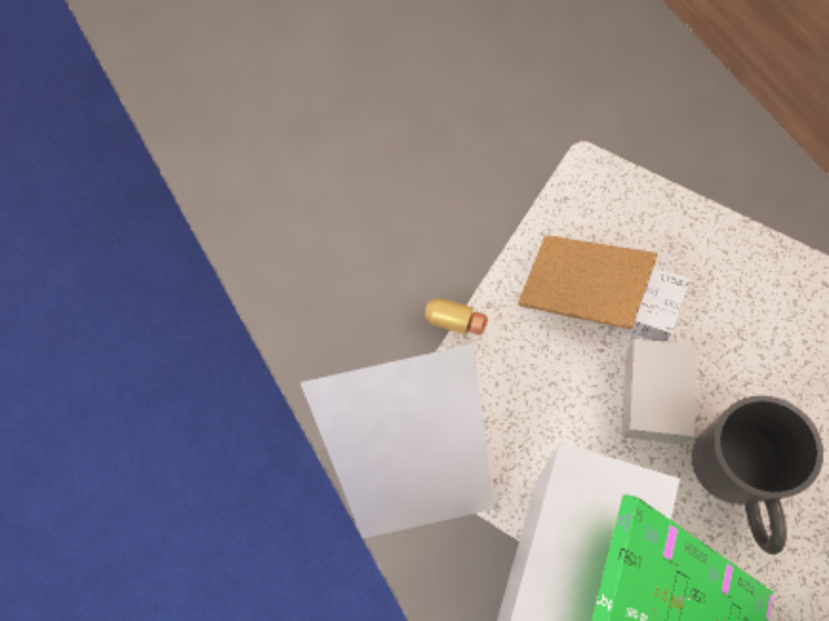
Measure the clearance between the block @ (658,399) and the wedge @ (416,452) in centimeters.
approximately 11.1 cm

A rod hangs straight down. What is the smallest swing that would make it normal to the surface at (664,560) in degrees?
approximately 53°

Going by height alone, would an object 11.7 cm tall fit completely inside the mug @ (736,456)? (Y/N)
N

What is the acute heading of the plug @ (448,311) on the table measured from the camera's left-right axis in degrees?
approximately 18°

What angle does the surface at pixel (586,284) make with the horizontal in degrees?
approximately 18°

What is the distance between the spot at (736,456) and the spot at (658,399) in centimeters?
approximately 7.6 cm

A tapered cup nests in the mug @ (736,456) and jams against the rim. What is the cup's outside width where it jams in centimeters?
approximately 6.4 cm

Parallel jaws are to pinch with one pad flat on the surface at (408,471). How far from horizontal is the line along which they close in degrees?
approximately 26°

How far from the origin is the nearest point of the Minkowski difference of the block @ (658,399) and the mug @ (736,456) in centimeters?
approximately 0.6 cm

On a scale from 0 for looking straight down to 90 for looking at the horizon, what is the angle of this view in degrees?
approximately 23°

